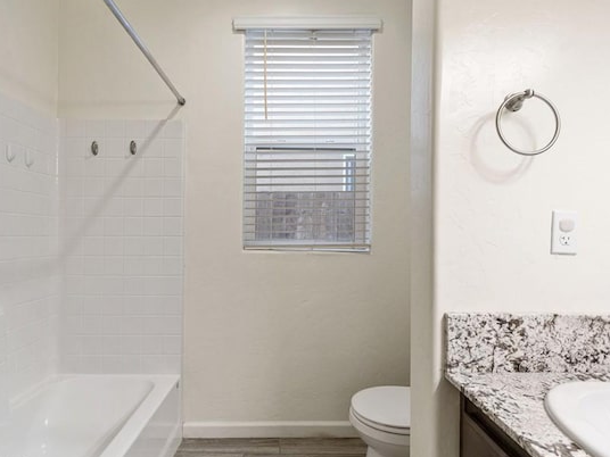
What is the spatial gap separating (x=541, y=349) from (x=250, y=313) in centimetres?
146

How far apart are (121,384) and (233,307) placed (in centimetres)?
72

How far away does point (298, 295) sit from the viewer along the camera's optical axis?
6.76 feet

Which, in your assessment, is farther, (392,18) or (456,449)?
(392,18)

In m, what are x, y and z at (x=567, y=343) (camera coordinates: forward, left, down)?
(0.91, -0.66, 0.29)

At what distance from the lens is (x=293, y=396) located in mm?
2045

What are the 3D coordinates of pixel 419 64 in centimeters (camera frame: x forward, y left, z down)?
(104, -32, -46)

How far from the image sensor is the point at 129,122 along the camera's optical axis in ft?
6.67

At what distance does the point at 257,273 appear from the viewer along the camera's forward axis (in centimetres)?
206

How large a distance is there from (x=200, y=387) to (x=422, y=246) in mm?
1625

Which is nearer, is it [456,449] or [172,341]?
[456,449]

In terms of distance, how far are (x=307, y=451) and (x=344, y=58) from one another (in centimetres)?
215

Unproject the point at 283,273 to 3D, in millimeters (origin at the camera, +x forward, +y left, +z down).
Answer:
(2061, 119, 254)

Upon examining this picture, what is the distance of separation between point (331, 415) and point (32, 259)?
176 cm

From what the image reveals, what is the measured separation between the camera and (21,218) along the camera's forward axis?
1.72m

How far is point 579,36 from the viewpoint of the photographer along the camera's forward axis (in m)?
0.96

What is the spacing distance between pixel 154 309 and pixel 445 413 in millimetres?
1625

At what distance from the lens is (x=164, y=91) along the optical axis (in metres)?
2.05

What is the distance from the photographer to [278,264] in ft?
6.76

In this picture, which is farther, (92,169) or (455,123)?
(92,169)

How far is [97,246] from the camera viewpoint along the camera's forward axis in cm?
202
